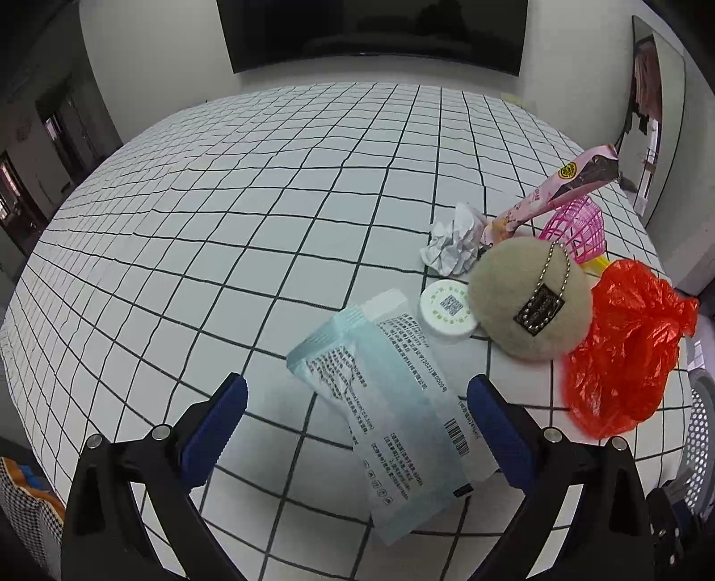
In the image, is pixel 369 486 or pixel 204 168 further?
pixel 204 168

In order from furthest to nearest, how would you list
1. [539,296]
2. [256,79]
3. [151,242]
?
1. [256,79]
2. [151,242]
3. [539,296]

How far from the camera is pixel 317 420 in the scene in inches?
5.30

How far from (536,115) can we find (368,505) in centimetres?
152.9

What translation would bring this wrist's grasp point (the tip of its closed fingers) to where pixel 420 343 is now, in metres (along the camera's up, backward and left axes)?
(0.011, -0.010, -0.033)

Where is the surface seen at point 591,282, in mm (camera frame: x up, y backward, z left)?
(14, -169, -196)

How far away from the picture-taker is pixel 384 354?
0.13 m

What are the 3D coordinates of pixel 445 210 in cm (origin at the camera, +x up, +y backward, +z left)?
(7.4, -21.3, -7.3)

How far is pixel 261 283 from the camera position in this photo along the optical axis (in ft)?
0.61

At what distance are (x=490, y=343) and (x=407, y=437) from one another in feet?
0.25

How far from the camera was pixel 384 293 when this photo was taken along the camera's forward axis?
171mm

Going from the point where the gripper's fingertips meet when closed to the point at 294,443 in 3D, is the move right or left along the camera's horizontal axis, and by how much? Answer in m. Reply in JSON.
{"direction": "left", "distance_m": 0.034}

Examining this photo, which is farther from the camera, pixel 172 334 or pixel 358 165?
pixel 358 165

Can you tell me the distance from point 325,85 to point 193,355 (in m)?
0.60

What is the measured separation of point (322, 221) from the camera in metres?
0.21

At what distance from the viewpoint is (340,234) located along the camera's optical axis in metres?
0.20

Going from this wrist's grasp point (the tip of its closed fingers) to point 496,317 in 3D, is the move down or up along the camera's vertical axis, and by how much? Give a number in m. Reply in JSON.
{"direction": "up", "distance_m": 0.025}

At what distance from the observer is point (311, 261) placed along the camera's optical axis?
192mm

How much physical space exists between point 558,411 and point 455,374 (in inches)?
2.93

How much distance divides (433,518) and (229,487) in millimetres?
110

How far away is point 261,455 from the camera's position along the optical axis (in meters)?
0.12

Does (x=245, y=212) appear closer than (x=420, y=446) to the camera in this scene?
No

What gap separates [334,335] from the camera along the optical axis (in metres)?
0.14

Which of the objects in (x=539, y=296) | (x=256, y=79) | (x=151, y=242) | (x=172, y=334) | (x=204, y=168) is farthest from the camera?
(x=256, y=79)

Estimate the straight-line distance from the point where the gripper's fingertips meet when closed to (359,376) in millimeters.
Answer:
4

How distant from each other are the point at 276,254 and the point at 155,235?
162 millimetres

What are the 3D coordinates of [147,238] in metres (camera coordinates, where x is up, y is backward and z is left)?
(0.066, -0.229, 0.229)
